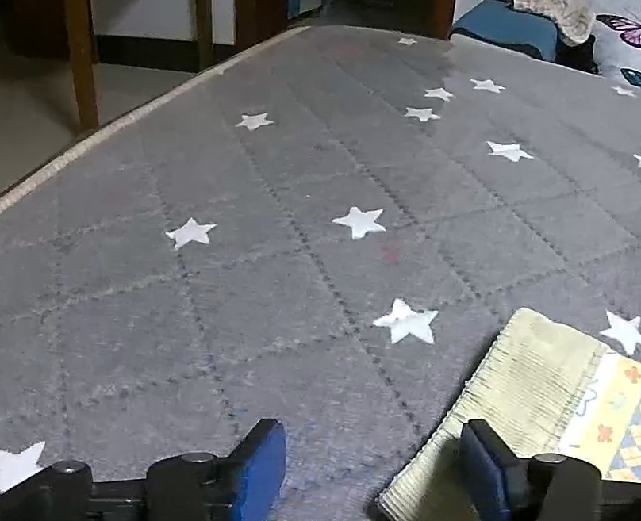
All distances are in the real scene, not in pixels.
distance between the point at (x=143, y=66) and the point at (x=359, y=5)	1480 mm
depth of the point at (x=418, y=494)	154 mm
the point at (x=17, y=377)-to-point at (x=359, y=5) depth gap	3159 mm
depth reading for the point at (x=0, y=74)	2605 mm
